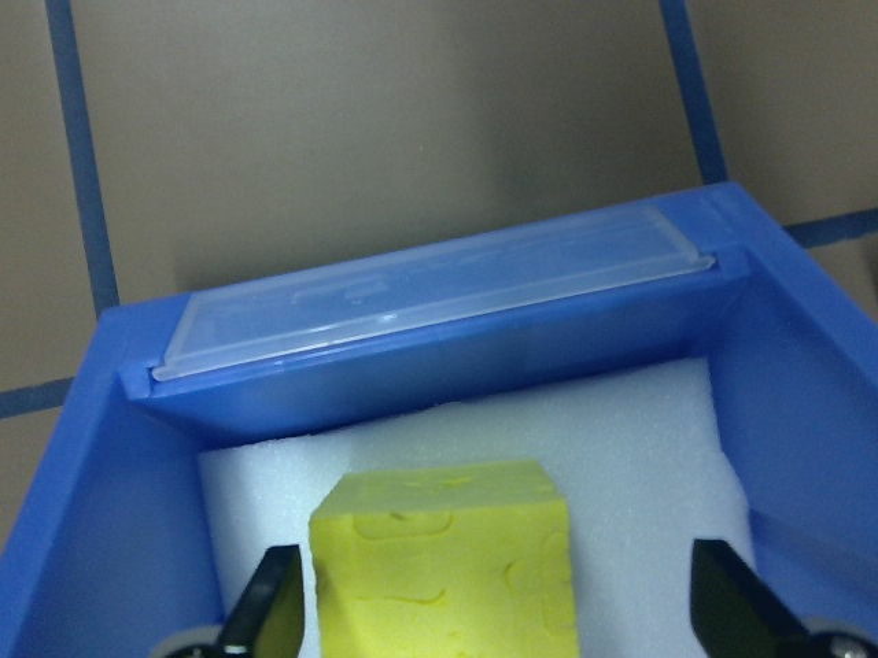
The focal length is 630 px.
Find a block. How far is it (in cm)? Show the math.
Position in the image: (443, 562)
Edges: (317, 576), (569, 557)
Size in the image = √((569 - 317)² + (576 - 557)²) = 253 px
Real size ≈ 5.8 cm
Depth = focal length × real size / size in the image = 630 × 5.8 / 253 = 14.4 cm
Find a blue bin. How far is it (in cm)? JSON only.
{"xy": [107, 558], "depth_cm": 15.2}
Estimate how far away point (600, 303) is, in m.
0.18
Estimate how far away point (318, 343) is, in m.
0.18
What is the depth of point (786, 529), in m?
0.18
